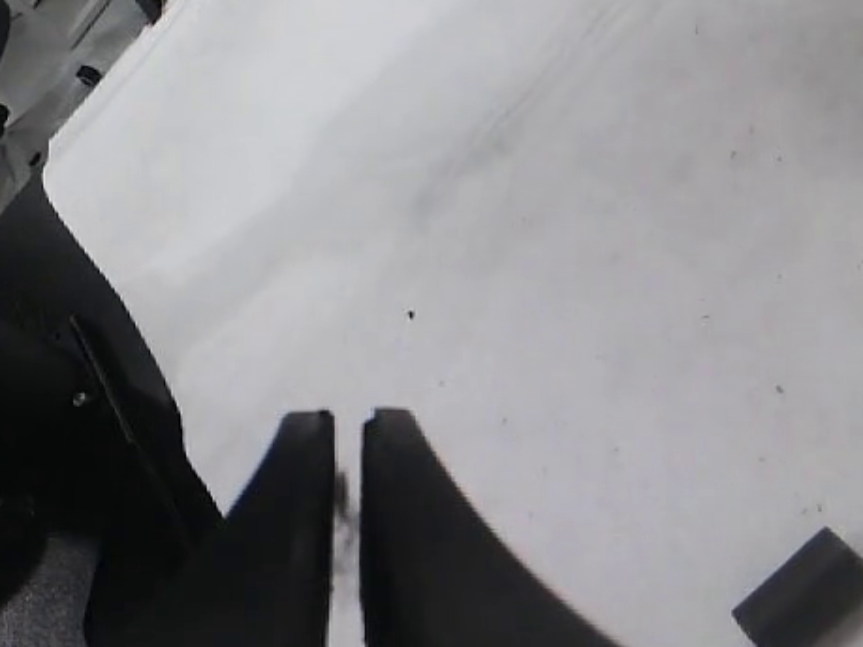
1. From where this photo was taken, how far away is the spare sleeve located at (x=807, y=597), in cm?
23.2 cm from the camera.
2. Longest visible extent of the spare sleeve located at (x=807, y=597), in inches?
around 1.3 in
